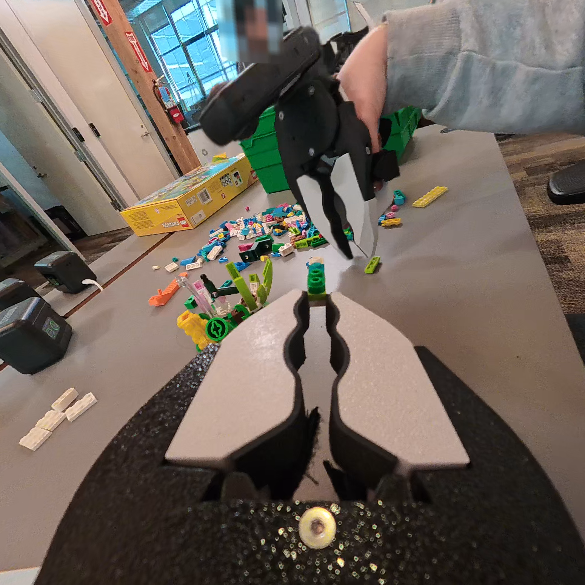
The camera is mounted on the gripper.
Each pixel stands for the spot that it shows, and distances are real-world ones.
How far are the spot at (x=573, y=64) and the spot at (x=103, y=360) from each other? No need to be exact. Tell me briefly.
The distance is about 19 inches.

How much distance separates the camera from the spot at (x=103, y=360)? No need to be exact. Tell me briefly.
The spot at (x=103, y=360) sits about 13 inches away.

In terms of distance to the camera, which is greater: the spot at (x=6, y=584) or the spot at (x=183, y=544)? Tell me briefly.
Looks like the spot at (x=6, y=584).

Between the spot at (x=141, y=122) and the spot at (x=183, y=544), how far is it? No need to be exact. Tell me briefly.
Best guess: 227 inches.

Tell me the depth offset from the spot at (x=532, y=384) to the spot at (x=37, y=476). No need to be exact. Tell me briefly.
3 inches farther.

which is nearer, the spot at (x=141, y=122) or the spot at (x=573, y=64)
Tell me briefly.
The nearer one is the spot at (x=573, y=64).

